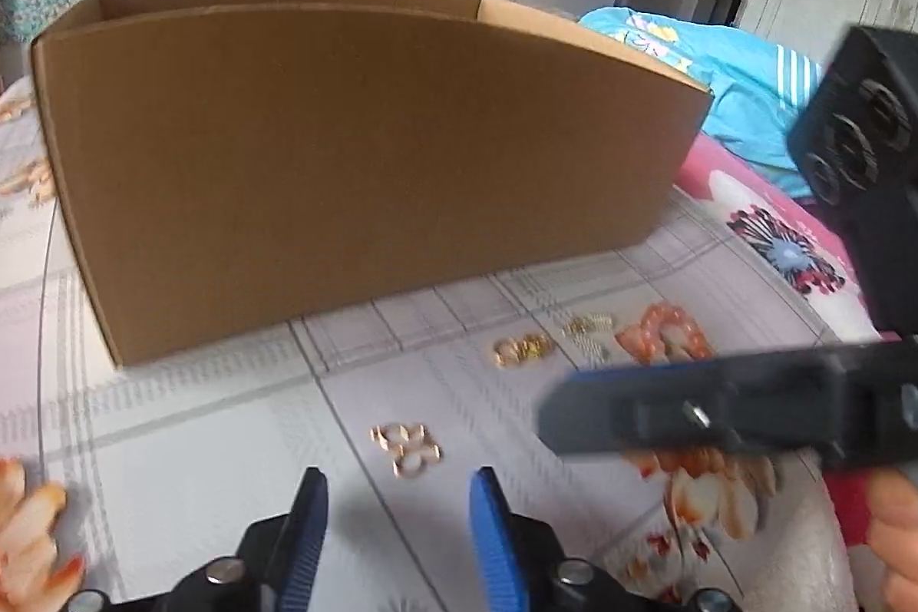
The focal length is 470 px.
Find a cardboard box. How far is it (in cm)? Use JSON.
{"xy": [362, 161], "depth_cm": 13.1}
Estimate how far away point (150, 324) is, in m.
0.139
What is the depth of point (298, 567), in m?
0.085
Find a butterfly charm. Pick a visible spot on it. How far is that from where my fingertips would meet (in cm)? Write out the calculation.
Where the fingertips would meet: pixel (392, 494), depth ≈ 13.1 cm
Butterfly charm: pixel (407, 448), depth ≈ 14.8 cm
Forward = object depth − fingertip depth = 14.8 − 13.1 = 1.7 cm
Right of the fingertips ≈ 0.5 cm
Down from the fingertips ≈ -1.1 cm
Total distance = √(forward² + right² + down²) = √(1.7² + 0.5² + (-1.1)²) = 2.1 cm
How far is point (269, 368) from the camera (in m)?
0.159
